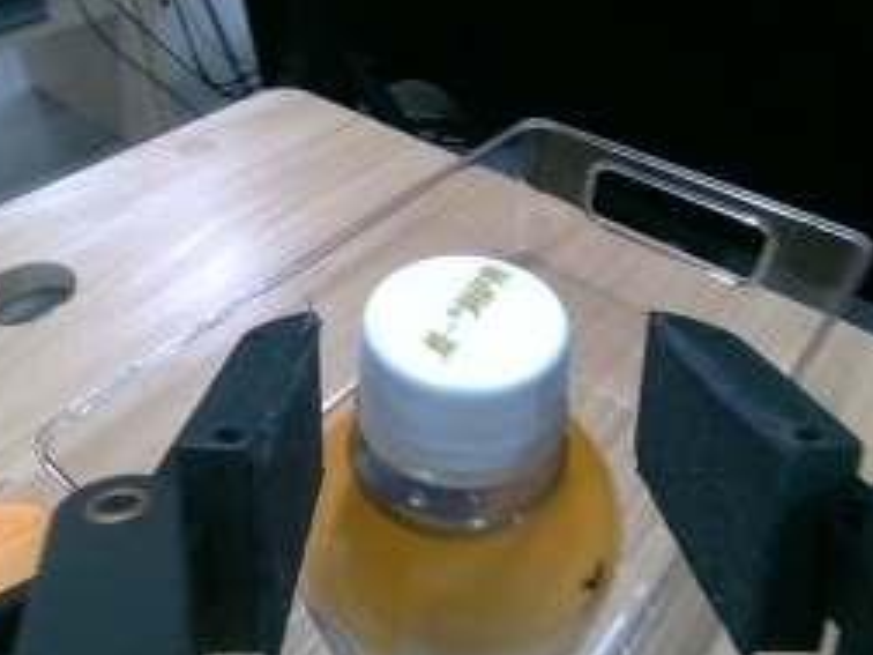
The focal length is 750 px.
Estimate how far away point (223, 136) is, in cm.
49.7
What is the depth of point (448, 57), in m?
1.49
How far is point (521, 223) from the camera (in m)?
0.40
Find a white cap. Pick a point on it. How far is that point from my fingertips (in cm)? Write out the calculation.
Where the fingertips would meet: at (470, 379), depth ≈ 11.4 cm
White cap: at (462, 351), depth ≈ 9.2 cm
Forward = object depth - fingertip depth = 9.2 - 11.4 = -2.2 cm
Right of the fingertips ≈ -0.3 cm
Down from the fingertips ≈ -0.5 cm
Total distance = √(forward² + right² + down²) = √((-2.2)² + (-0.3)² + (-0.5)²) = 2.3 cm
